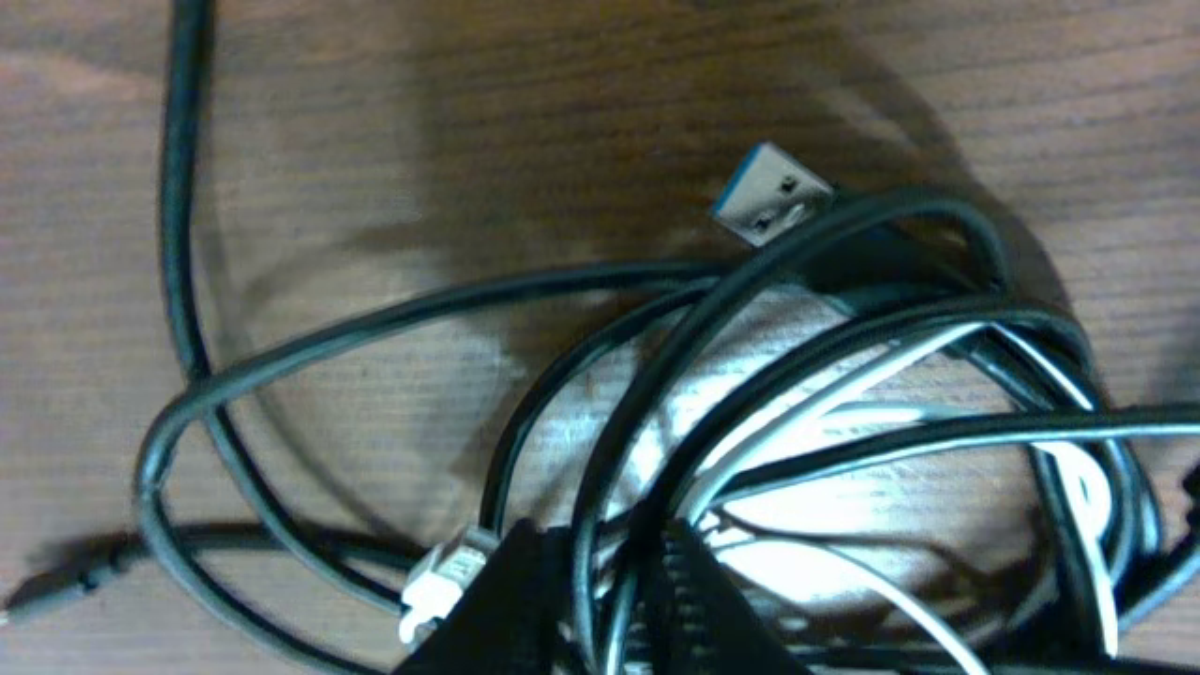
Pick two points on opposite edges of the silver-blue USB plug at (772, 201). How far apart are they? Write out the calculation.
Physical span: about 1.4 cm
Opposite edges: (745, 241), (798, 164)
Span in the image = sqrt((798 - 745)^2 + (241 - 164)^2) = 93 px
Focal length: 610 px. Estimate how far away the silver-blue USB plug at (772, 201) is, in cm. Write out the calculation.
Depth = focal length * physical span / span in the image = 610 * 1.4 / 93 = 9.2 cm
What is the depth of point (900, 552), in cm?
12.5
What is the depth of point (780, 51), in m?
0.09
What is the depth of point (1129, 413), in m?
0.09
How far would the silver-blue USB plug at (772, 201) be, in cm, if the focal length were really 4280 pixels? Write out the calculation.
Depth = focal length * physical span / span in the image = 4280 * 1.4 / 93 = 64.4 cm
